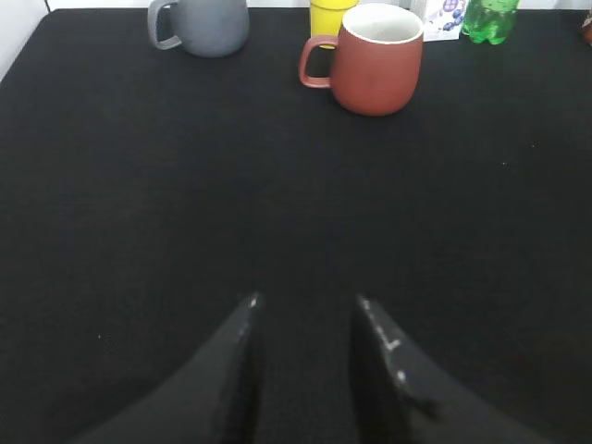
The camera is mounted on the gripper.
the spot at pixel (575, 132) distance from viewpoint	44.5 centimeters
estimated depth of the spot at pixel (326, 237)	34.1 centimeters
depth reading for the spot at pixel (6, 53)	52.3 centimeters
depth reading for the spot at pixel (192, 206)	35.8 centimeters
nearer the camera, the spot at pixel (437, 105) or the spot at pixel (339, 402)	the spot at pixel (339, 402)
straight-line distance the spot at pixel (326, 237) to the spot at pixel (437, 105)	21.7 centimeters
